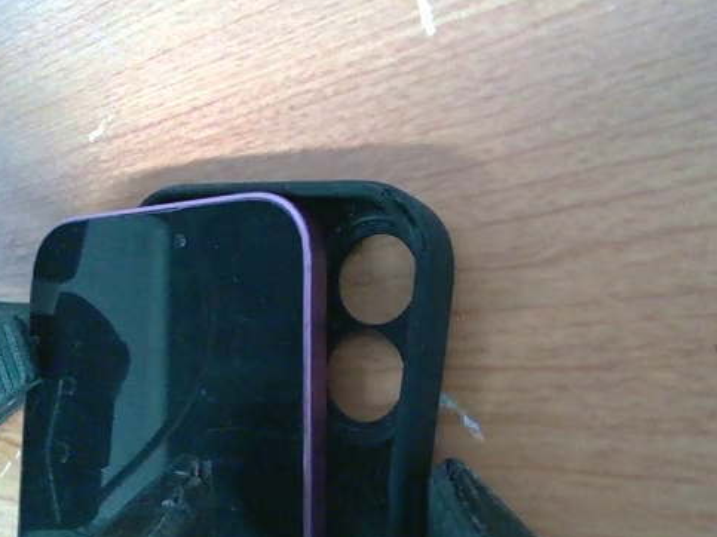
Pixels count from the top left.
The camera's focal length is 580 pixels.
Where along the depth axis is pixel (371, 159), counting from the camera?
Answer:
It's roughly 11.2 centimetres from the lens.
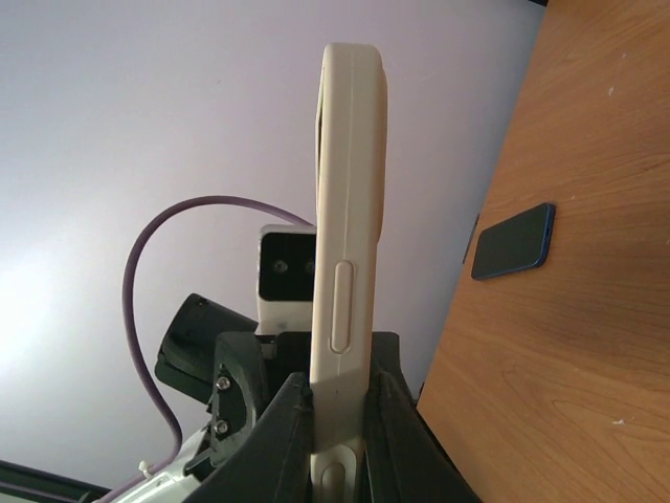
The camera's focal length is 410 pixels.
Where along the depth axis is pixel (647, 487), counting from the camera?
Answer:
It's roughly 23.6 centimetres from the lens.
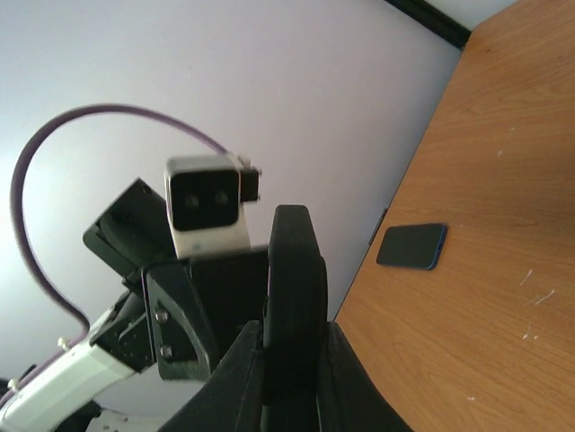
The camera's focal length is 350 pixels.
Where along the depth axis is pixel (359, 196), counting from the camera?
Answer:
It's roughly 74.8 centimetres from the lens.
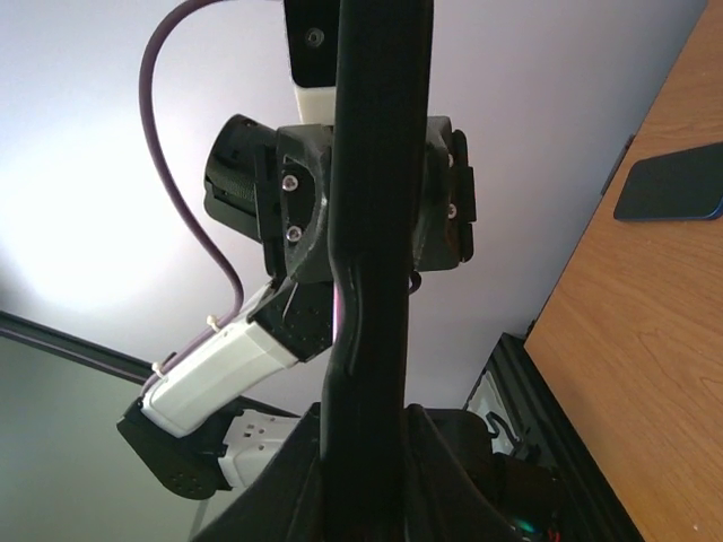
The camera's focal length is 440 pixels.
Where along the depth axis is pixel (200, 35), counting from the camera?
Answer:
It's roughly 59.9 centimetres from the lens.
